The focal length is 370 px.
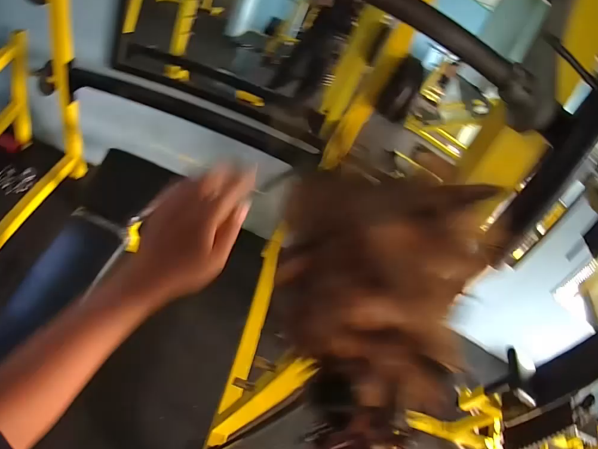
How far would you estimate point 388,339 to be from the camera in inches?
8.17

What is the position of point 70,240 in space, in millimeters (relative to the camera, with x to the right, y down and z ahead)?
(-760, 39, 1067)

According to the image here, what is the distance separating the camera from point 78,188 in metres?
1.566

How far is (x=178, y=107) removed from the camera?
158.9 cm

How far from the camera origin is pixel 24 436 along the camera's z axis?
0.225 meters

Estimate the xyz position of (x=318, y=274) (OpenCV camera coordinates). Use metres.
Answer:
(0.011, 0.027, 0.205)

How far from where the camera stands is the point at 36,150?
1.811 metres

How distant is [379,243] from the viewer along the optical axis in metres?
0.174

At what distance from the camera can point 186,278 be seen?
1.134ft

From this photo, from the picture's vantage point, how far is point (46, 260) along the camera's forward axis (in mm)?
995

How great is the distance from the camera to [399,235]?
0.170 m
